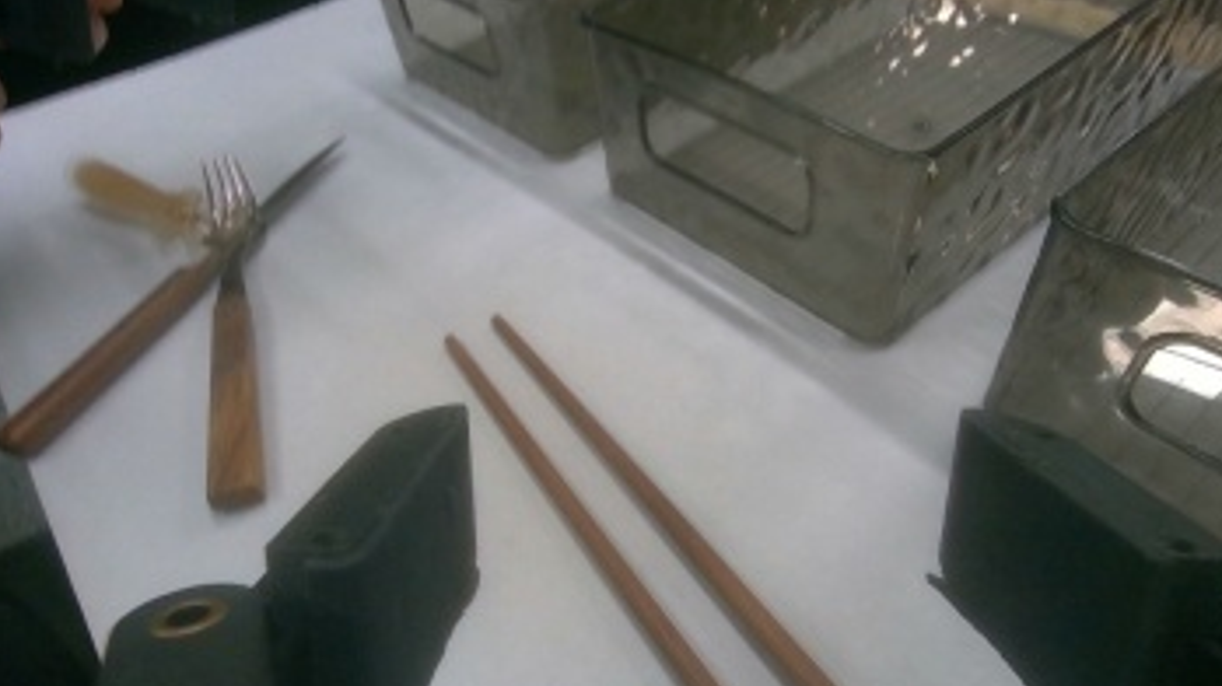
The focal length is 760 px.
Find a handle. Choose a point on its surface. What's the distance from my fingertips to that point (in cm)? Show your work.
Where the fingertips would meet: pixel (700, 447), depth ~ 11.2 cm
Handle: pixel (29, 428), depth ~ 26.5 cm
Forward = object depth - fingertip depth = 26.5 - 11.2 = 15.3 cm
Right of the fingertips ~ -22.3 cm
Down from the fingertips ~ 0.3 cm
Total distance = sqrt(forward**2 + right**2 + down**2) = sqrt(15.3**2 + (-22.3)**2 + 0.3**2) = 27.0 cm
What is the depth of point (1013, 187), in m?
0.260
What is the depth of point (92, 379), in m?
0.280
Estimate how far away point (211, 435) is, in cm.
25.2
